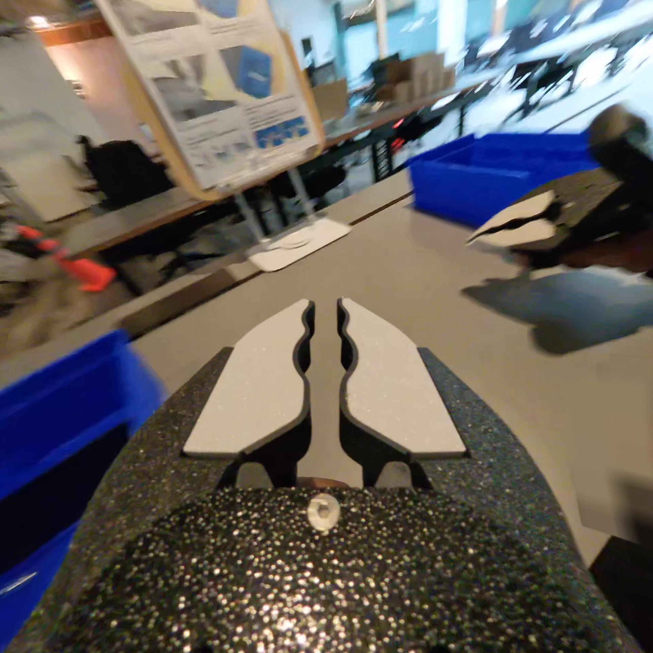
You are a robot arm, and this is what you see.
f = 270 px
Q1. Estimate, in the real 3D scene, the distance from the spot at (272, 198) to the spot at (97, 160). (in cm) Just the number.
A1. 140.5

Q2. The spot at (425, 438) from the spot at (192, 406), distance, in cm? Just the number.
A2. 6.1

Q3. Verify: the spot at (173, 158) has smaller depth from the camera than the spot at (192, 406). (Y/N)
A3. N

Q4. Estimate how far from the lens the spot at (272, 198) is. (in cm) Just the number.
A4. 211.2

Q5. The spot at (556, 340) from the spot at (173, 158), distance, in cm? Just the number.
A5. 66.1

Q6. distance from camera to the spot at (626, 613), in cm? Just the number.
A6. 16.6

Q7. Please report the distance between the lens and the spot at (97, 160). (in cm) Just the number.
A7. 213.5

